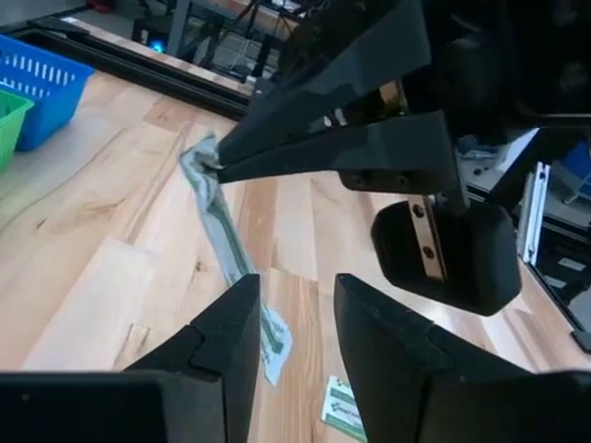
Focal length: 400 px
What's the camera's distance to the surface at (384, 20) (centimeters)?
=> 12.3 centimeters
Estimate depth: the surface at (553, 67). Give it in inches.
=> 5.1 inches
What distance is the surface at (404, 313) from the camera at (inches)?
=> 3.2 inches
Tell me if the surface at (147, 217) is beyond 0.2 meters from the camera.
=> Yes
